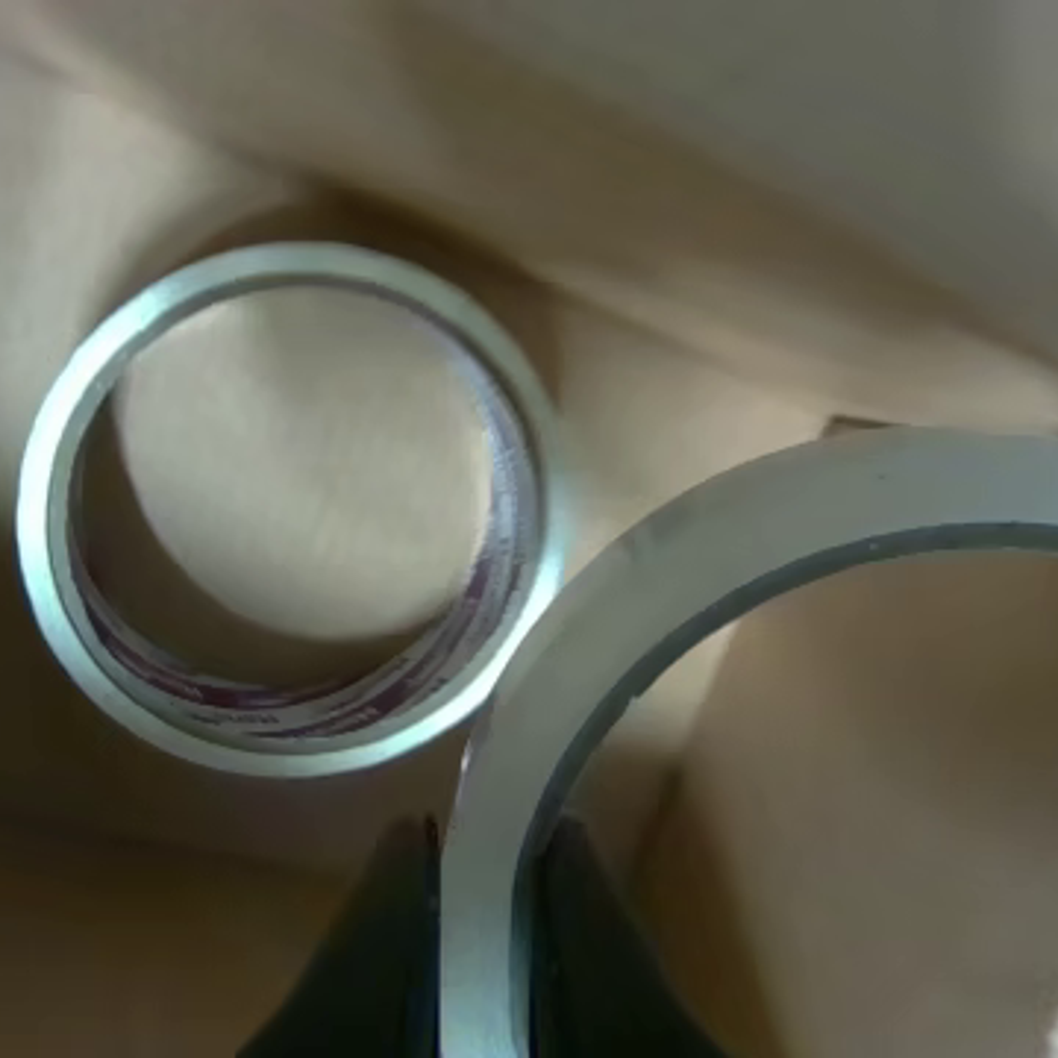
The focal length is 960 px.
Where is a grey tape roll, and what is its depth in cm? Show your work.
Position in the image: (245, 730)
Edges: (19, 509), (565, 509)
Apparent size = 565 − 19 = 546 px
Real size ≈ 9.1 cm
Distance from the camera = focal length × real size ÷ apparent size = 960 × 9.1 ÷ 546 = 16.0 cm
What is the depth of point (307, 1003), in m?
0.060
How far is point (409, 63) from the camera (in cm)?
9.1
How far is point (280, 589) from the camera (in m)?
0.182
